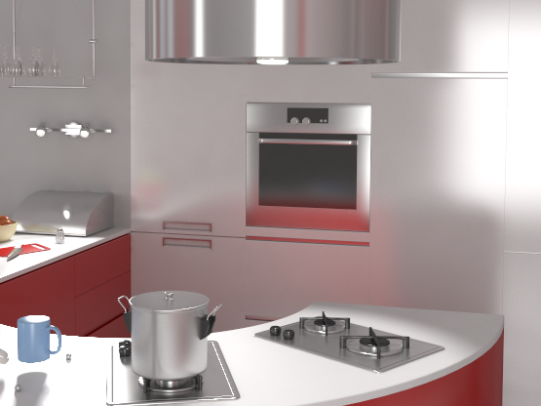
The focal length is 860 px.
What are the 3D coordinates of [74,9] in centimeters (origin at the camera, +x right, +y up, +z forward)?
(-99, 97, 428)

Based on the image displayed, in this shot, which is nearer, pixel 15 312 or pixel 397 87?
pixel 15 312

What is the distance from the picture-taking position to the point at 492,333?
2548 mm

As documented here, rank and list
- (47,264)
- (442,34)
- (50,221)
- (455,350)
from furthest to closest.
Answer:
(50,221) > (442,34) > (47,264) > (455,350)

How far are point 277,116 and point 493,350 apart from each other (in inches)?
74.0

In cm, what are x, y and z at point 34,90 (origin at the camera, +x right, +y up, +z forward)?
(-121, 58, 439)

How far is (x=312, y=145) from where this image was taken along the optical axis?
406 centimetres

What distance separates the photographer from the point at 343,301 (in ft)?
13.5

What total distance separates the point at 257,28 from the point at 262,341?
37.8 inches

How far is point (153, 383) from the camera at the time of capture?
6.75 ft

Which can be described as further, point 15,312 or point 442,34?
point 442,34

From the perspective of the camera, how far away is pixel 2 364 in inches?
87.4

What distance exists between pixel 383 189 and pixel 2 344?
209 cm

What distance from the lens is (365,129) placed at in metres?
3.99

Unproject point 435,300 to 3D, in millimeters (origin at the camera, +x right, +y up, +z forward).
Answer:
(752, -440, 4008)

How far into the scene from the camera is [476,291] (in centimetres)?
396

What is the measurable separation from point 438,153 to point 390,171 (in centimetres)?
23

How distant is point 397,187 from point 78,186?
161 centimetres

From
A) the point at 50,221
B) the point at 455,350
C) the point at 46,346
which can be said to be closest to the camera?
the point at 46,346

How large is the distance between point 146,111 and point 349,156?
1.03m

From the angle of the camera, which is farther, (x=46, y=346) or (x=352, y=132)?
(x=352, y=132)

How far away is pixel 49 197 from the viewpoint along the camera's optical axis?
4275 millimetres

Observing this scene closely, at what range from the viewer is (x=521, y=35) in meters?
3.76
